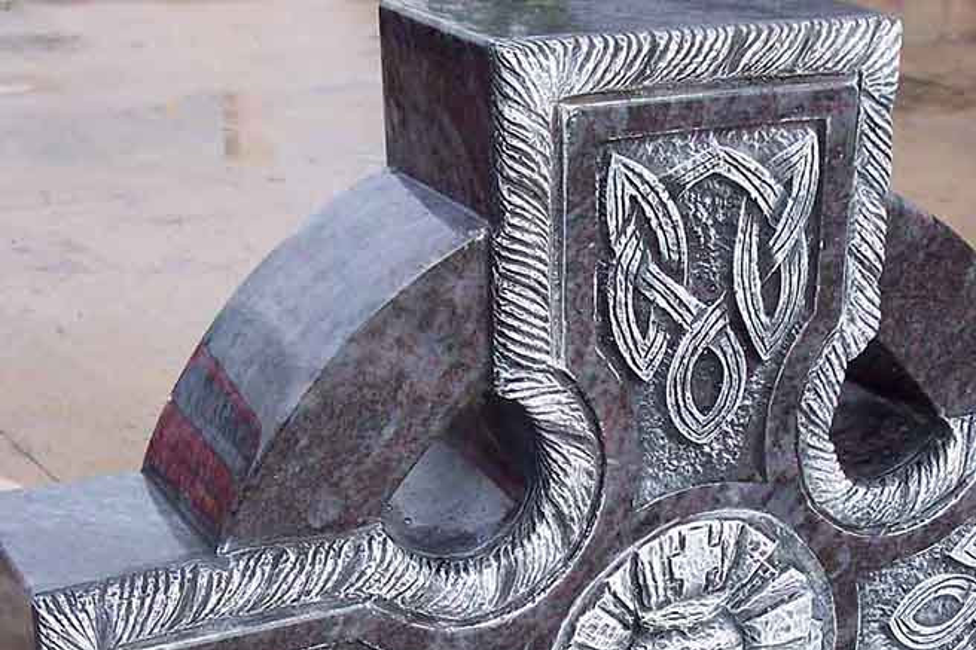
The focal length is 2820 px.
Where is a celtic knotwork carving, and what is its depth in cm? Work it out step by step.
Pixel: (673, 271)
Edge pixels: (676, 429), (741, 152)
Span in pixels = √((741 − 676)² + (429 − 152)²) = 285 px
True span ≈ 13.0 cm
Distance = focal length × true span ÷ span in pixels = 2820 × 13.0 ÷ 285 = 128.6 cm
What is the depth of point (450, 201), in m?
1.285
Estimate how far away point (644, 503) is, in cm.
133.8
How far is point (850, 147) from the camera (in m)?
1.305
